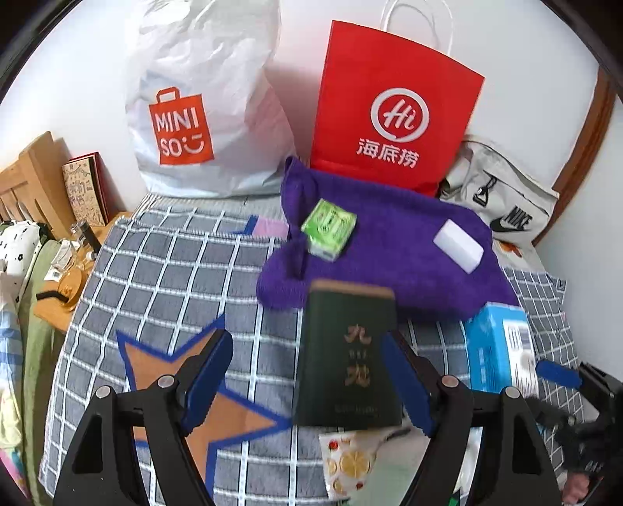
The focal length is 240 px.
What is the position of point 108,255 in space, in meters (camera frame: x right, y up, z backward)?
(-0.264, 0.021, -0.235)

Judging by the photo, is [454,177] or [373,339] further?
[454,177]

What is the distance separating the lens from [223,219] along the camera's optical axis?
30.3 cm

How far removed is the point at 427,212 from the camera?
0.366m

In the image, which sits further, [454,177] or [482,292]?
[454,177]

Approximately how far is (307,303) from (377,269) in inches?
5.19

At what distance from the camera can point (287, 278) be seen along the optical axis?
8.85 inches

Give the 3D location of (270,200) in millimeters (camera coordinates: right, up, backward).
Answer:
(-56, 104, -344)

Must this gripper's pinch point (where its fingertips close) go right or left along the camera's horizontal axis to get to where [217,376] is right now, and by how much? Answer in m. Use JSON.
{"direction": "left", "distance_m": 0.037}

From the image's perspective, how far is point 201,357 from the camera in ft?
0.275

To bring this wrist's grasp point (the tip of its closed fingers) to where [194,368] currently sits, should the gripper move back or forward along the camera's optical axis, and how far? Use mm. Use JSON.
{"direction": "back", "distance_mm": 54}

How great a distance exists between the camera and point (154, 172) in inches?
11.10

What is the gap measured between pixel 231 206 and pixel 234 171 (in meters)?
0.058

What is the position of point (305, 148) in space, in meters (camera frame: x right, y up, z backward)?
(-0.004, 0.230, -0.411)

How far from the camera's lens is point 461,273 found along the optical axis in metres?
0.313

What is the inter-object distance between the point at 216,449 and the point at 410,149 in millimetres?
436

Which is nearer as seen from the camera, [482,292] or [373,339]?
[373,339]

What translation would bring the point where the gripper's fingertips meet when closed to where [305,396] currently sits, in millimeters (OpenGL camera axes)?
(-1, -50, -16)

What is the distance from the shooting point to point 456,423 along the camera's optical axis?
0.162 feet

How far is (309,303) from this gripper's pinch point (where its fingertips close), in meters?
0.062

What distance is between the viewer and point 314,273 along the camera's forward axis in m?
0.272

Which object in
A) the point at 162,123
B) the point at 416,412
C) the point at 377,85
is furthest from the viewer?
the point at 377,85

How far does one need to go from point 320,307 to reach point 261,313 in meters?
0.076

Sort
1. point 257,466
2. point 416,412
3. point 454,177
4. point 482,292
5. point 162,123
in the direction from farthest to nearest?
point 454,177
point 482,292
point 162,123
point 257,466
point 416,412

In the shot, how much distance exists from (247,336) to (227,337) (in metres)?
0.126

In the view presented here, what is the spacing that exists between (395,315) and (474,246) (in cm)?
23.4

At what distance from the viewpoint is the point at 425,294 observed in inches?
10.88
